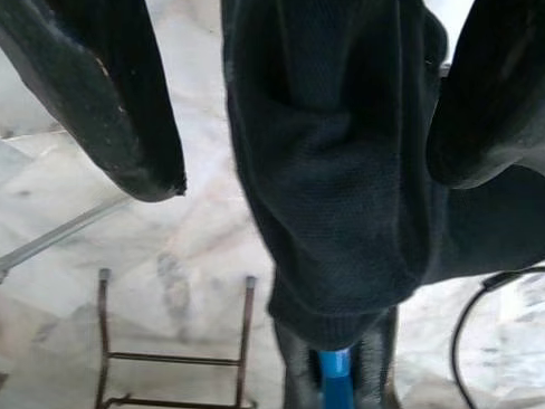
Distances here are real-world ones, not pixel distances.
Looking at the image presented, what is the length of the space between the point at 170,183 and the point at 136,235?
1.02 meters

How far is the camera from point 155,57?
76mm

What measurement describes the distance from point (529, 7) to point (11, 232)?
1.17 metres

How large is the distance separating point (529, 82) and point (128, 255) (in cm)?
111.6

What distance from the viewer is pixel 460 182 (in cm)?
9.1

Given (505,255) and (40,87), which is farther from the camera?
(505,255)

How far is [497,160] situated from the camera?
0.272ft

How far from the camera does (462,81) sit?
82mm

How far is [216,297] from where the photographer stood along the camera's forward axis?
120.4cm

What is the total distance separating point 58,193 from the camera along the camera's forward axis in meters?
0.97

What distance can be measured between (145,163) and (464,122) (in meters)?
0.06

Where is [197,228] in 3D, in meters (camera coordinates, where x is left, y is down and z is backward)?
(0.182, 0.058, -1.063)

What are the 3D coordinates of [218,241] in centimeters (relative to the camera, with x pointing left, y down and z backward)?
(13.4, 9.3, -109.0)

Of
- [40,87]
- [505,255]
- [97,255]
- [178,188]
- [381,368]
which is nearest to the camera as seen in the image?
[40,87]

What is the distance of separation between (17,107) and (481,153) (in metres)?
0.97

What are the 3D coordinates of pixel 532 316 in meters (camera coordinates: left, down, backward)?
(-0.700, 0.303, -1.179)

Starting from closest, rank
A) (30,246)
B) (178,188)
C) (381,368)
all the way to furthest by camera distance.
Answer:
(178,188) < (381,368) < (30,246)

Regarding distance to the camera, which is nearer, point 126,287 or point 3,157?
point 3,157

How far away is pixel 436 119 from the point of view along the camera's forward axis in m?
0.10

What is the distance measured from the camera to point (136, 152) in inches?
2.92

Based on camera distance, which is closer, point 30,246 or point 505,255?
point 505,255

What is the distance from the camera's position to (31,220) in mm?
1011

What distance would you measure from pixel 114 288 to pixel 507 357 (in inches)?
44.91
